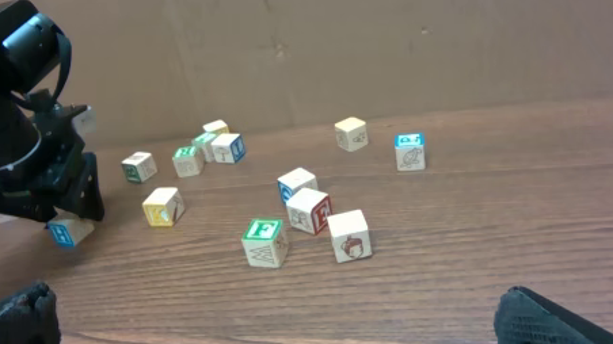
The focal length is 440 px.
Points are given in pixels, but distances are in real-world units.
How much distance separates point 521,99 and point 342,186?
284 millimetres

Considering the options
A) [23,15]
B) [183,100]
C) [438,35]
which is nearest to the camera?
[23,15]

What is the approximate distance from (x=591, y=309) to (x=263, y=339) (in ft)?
0.728

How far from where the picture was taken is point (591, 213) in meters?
0.379

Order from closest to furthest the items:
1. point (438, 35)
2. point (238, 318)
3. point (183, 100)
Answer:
point (238, 318), point (438, 35), point (183, 100)

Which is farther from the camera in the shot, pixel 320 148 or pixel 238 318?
pixel 320 148

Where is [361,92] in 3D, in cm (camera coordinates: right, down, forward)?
(7.6, -11.2, 61.5)

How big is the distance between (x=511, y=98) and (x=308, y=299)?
408 mm

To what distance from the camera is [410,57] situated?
579 millimetres

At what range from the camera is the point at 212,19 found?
1.949ft

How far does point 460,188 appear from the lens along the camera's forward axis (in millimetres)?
444

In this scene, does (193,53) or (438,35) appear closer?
(438,35)

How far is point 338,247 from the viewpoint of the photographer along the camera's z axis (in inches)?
14.72

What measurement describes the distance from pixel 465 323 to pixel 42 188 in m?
0.375

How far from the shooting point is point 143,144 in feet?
2.333

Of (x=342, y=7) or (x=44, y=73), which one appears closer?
(x=44, y=73)

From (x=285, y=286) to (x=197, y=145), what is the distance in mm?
285

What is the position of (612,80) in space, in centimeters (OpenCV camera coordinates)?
(38.1, -11.5, 55.6)

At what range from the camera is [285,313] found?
344 millimetres

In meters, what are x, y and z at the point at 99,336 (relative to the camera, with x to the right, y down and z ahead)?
(-0.168, 0.133, 0.355)

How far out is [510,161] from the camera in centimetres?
46.9

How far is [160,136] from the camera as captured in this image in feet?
2.341

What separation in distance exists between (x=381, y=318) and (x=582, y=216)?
7.75 inches
